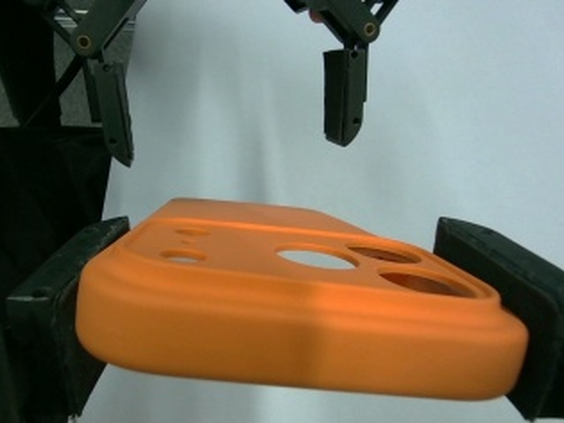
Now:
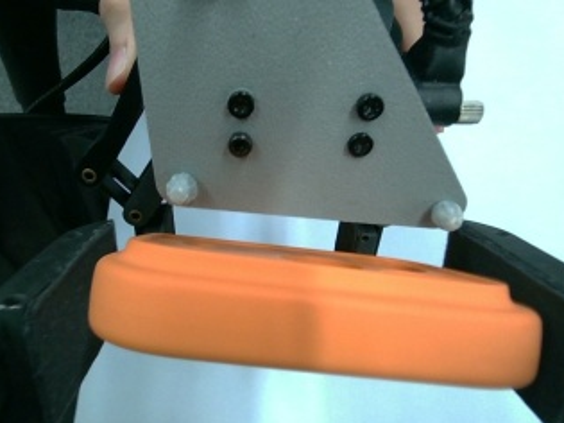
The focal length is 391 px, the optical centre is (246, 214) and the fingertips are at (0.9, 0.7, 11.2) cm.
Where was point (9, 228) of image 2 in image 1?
[6, 222]
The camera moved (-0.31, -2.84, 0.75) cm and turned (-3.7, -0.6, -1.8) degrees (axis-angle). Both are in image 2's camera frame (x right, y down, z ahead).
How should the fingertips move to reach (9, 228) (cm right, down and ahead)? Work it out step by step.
Same point in image 1: (6, 222)
Lens distortion: small
With the camera's turn undone = (6, 222) rotated by (3.7, 0.6, 1.8) degrees = (12, 189)
Disparity in y = 189 - 228 = -39 px
Pixels from centre = 189 - 214 = -25 px
Depth = (focal length * move down - pixels from centre * move ahead) / disparity = (391 * (-2.84) - (-25) * 0.75) / (-39) = (-1110.44 - (-18.75)) / (-39) = -1091.69 / (-39) = 28.0 cm
Right of the camera: about -17.2 cm
Down from the camera: about 1.0 cm
From the fingertips = (right, down, depth) - fingertips = (-17.2, 1.0, 28.0) - (0.9, 0.7, 11.2) = (-18.1, 0.3, 16.8) cm
Between the fingers? no
